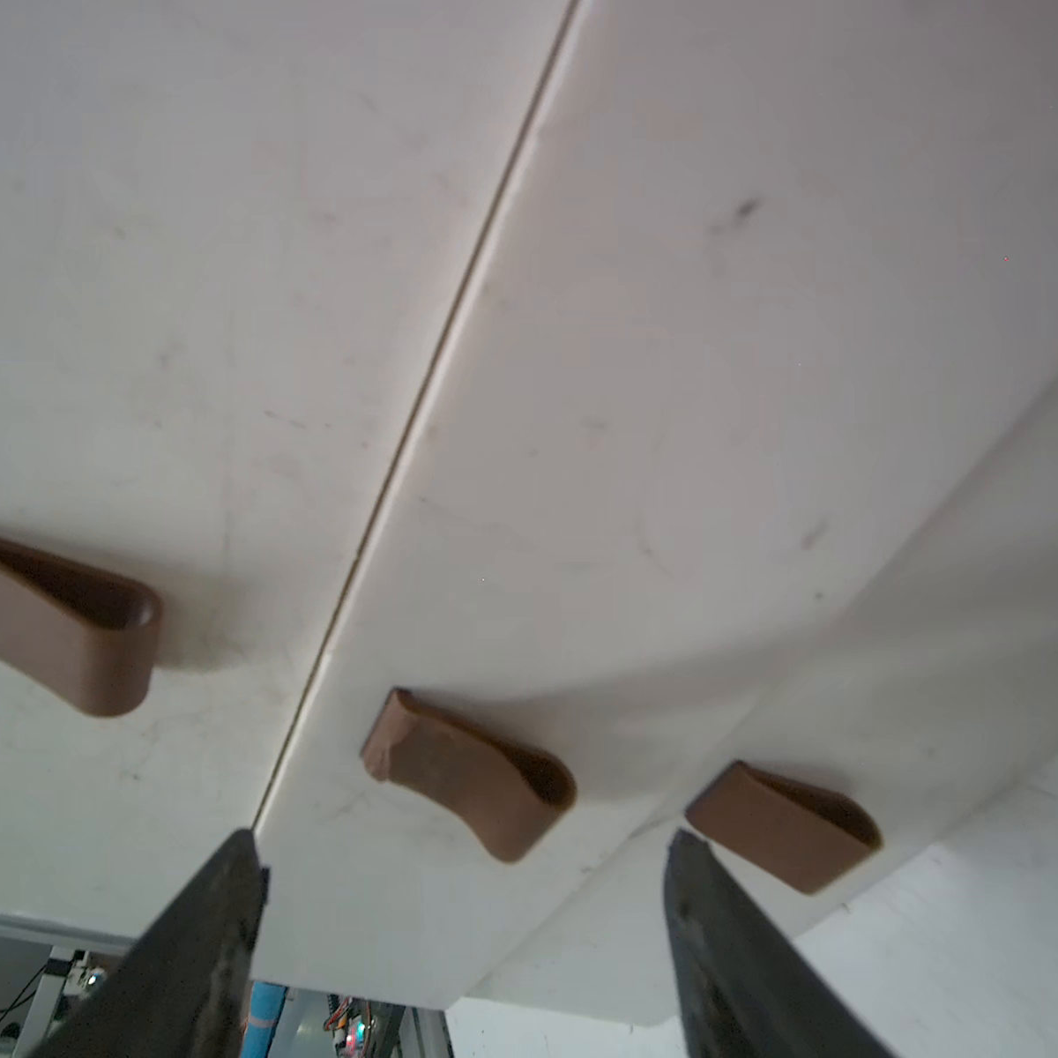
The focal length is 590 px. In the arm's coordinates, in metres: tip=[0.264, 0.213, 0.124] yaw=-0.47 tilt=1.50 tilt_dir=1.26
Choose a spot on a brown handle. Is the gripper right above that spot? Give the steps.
Brown handle: at (57, 614)
Spot straight below the gripper: (994, 991)
Error right in the image ≈ 0.007 m (measured in the arm's xy plane; from this camera angle, the point appears left of the landing spot)
Error up in the image ≈ 0.018 m
Image right, in the arm's axes = (cos(yaw), sin(yaw)) = (cos(-0.47), sin(-0.47)) = (0.892, -0.453)
Image up, in the arm's axes = (-sin(yaw), cos(yaw)) = (0.453, 0.892)
Move = error right × image right + error up × image up = 0.007 × (0.892, -0.453) + 0.018 × (0.453, 0.892) = (0.014, 0.013) m
New position = tip + move = (0.264, 0.213) + (0.014, 0.013) = (0.278, 0.226) m
Length of the move = √(0.014² + 0.013²) = 0.019 m
Lined up (within 0.02 m)? 0.019 < 0.02, so yes
